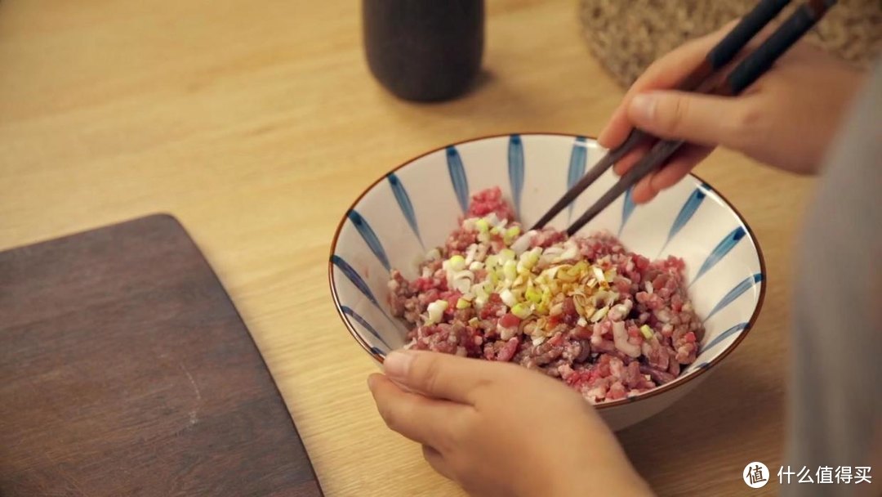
viewer distance to the point at (x=631, y=173): 0.605 m
the raw minced meat at (x=550, y=305) camera distance: 0.595 m
camera-to-white ceramic bowl at (x=532, y=190) distance: 0.665 m
the point at (x=834, y=105) distance from viewpoint: 0.564 m
estimated 3D distance, the raw minced meat at (x=550, y=305) to the white ceramic bowl at (x=532, y=190): 0.089 m
camera depth of the point at (x=280, y=128): 0.788 m
direct distance the point at (x=171, y=373)–the point at (x=631, y=173): 0.239 m
